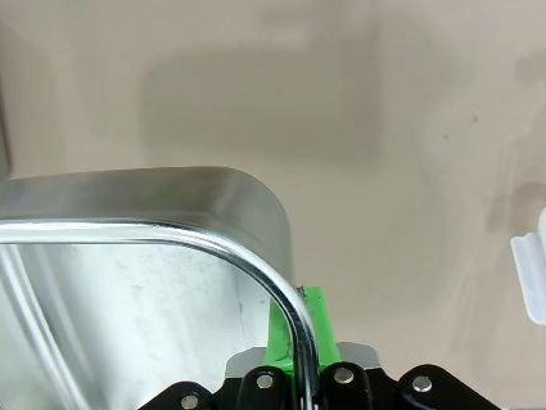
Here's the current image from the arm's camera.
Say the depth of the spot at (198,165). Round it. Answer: Around 14 inches.
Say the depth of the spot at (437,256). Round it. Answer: Around 15 inches.
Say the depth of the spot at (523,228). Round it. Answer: Around 14 inches.
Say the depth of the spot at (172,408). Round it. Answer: Around 4 inches.
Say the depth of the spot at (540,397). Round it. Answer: Around 17 inches.
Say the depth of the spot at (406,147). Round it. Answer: Around 13 inches.
